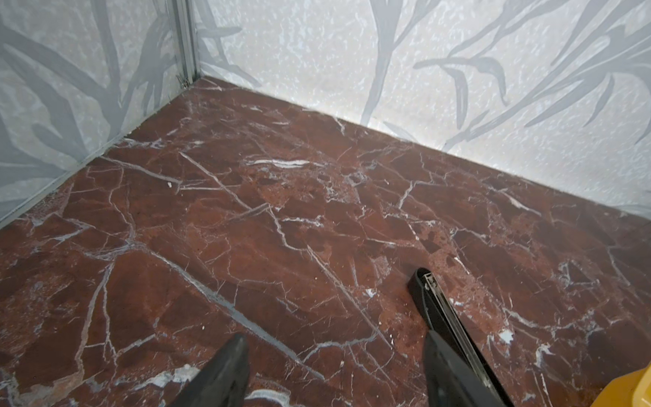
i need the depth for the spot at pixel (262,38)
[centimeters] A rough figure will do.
In this image, the depth of the spot at pixel (262,38) is roughly 50 cm.
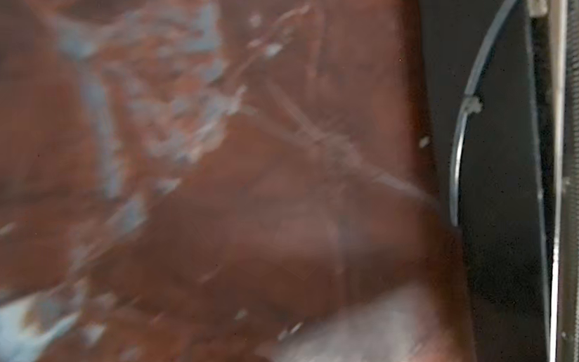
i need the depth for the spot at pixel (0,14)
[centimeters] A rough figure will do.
In this image, the depth of the spot at pixel (0,14) is roughly 8 cm.
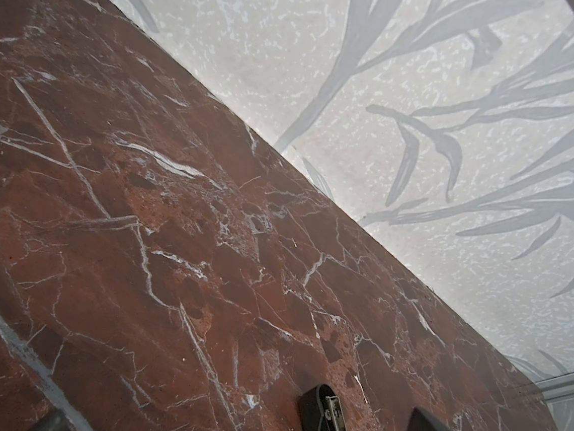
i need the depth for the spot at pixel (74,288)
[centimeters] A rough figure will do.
In this image, the depth of the spot at pixel (74,288) is roughly 21 cm.
